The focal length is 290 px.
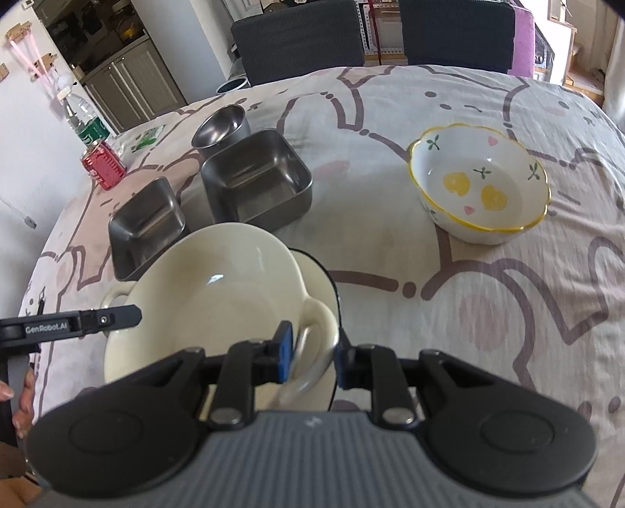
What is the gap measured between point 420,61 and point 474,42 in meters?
0.217

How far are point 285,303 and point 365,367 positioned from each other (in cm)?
9.0

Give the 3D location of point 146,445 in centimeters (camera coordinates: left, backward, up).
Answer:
(3.2, -4.2, -3.5)

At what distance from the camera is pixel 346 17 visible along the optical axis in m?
0.629

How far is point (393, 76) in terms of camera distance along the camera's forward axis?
425mm

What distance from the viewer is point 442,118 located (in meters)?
0.343

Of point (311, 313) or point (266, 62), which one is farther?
point (266, 62)

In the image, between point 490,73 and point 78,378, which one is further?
point 490,73

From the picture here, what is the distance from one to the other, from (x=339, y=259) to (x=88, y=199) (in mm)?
569

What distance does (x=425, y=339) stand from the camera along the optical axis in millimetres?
217

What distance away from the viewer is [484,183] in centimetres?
26.5

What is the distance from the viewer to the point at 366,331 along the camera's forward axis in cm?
23.4

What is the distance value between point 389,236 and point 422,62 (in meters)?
0.887

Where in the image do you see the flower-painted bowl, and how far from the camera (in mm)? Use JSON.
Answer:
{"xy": [481, 184], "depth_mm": 267}

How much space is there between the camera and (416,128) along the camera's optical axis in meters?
0.343

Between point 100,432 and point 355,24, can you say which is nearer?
point 100,432

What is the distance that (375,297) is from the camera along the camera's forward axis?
246 mm

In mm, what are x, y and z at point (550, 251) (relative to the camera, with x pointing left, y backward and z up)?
(-240, -219, 14)

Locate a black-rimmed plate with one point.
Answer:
(324, 281)
